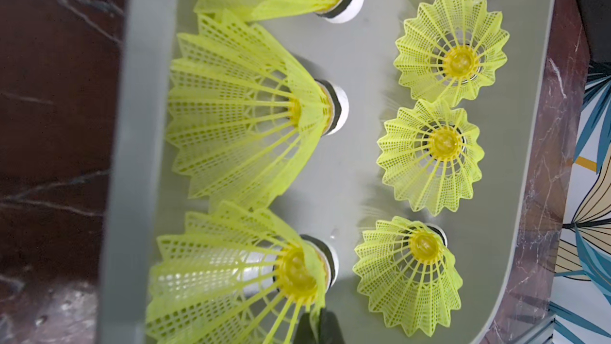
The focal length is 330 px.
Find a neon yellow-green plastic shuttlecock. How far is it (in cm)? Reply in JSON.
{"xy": [432, 152], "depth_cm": 22.5}
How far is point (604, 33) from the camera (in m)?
0.553
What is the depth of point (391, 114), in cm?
21.9
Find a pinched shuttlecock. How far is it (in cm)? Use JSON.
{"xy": [409, 278], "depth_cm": 22.2}
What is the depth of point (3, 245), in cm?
10.1
